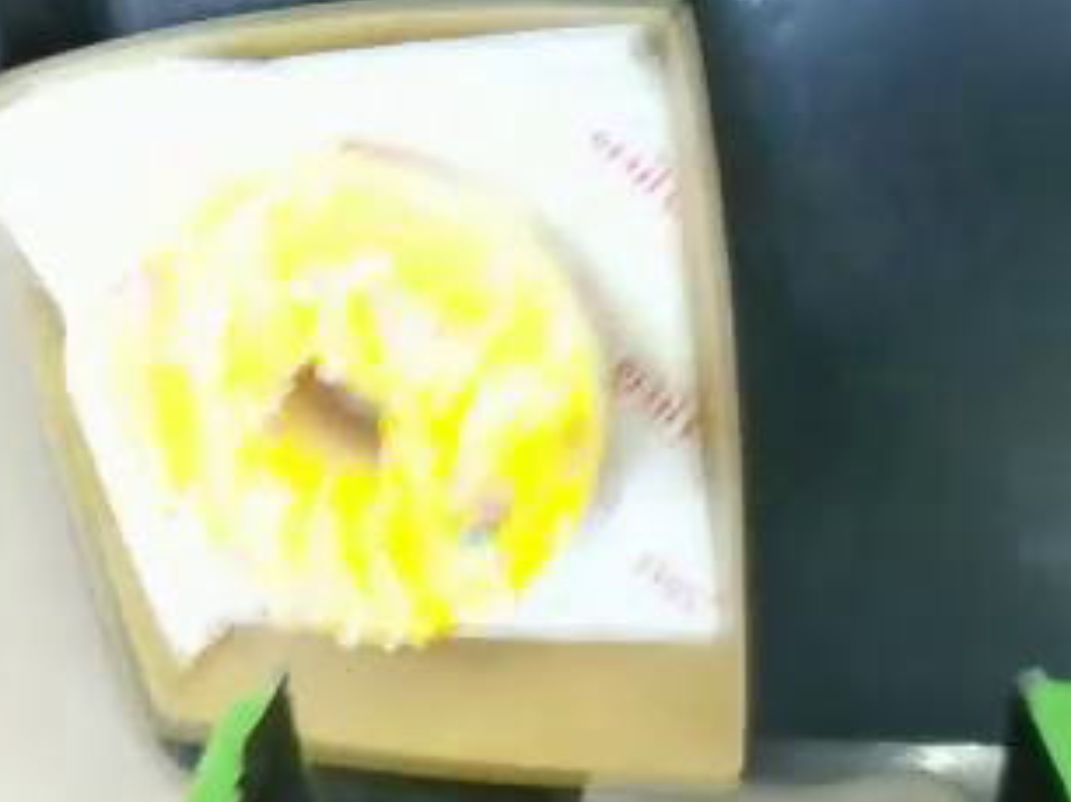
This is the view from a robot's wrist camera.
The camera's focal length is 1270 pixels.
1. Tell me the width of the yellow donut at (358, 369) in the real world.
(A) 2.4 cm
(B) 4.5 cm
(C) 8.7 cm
(C) 8.7 cm
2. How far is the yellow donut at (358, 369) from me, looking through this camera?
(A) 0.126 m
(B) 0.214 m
(B) 0.214 m
